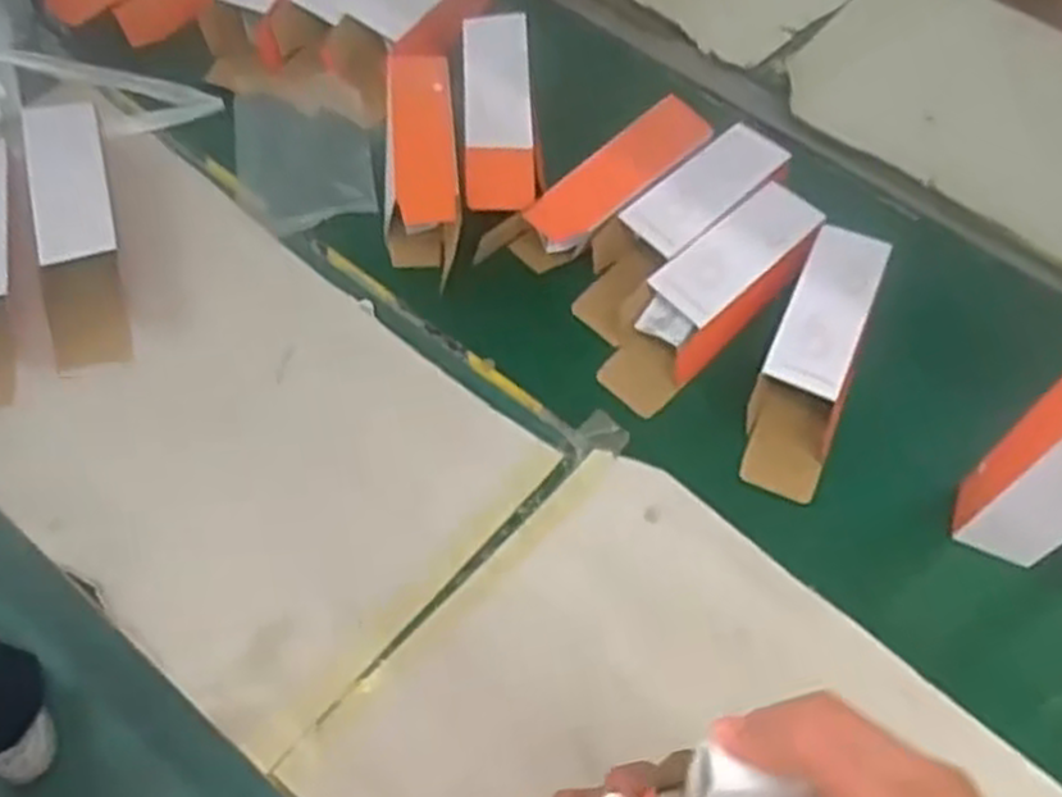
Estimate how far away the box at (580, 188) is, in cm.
89.5
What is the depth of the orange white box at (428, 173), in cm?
90.7
